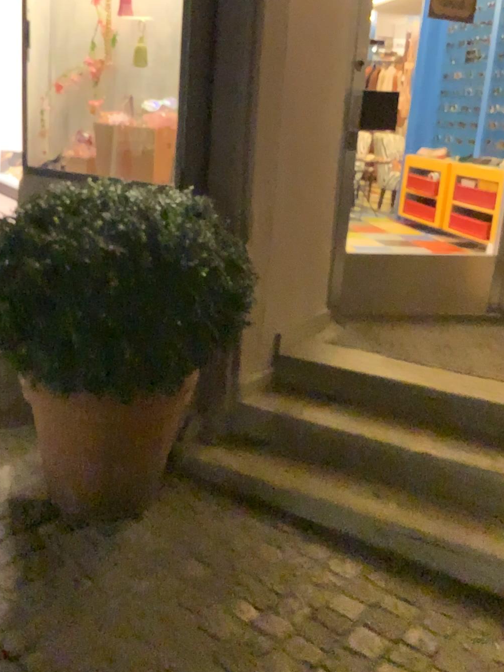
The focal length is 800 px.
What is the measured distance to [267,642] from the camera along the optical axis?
203 cm

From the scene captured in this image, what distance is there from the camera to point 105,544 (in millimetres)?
2392

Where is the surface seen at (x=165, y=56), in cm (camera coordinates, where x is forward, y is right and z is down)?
(275, -30, -96)

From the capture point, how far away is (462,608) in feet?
7.51

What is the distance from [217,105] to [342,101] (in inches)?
27.1

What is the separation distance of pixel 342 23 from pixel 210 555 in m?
1.98

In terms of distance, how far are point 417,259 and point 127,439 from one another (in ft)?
6.99

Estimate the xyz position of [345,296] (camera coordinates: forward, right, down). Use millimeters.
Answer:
(3865, 448, -187)

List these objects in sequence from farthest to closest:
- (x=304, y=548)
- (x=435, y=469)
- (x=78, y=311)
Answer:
(x=435, y=469) → (x=304, y=548) → (x=78, y=311)

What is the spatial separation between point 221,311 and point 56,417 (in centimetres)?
58

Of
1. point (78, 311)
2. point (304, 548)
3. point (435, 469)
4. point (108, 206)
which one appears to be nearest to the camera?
point (78, 311)

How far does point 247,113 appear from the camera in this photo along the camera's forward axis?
267 cm

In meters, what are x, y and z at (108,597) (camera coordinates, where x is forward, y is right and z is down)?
(2.15, -0.38, 0.70)

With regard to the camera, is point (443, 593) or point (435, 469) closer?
point (443, 593)

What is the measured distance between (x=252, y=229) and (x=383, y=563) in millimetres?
1192

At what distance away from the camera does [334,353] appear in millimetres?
3222

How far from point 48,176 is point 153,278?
1098 millimetres

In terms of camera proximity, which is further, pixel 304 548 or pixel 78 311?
pixel 304 548

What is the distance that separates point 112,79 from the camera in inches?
113

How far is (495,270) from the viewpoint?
403 cm

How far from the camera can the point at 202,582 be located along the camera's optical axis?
2250mm

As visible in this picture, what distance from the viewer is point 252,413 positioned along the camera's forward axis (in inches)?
118
